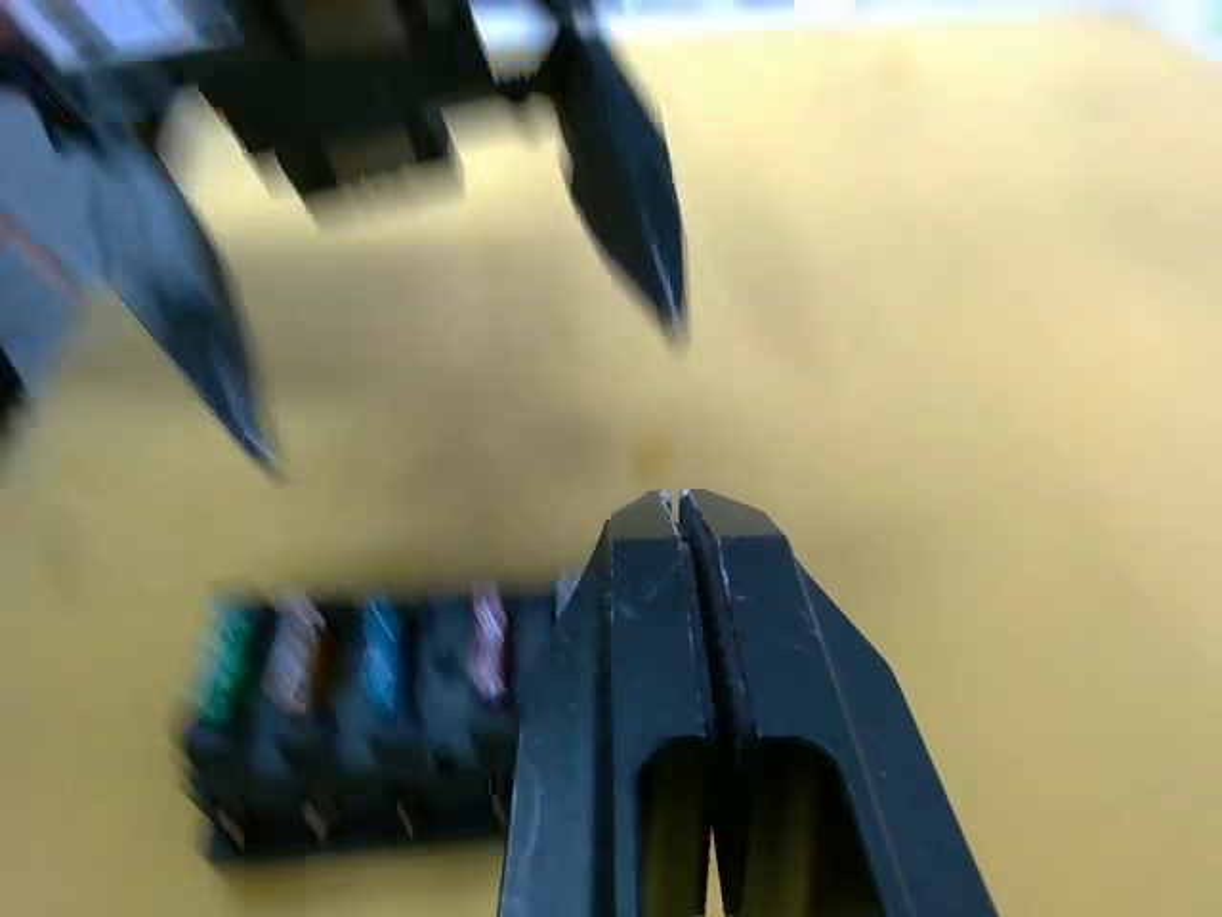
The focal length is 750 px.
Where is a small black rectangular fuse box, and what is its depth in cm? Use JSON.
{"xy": [363, 715], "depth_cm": 12.7}
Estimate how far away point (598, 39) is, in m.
0.148
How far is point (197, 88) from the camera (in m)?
0.135
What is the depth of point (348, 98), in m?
0.151
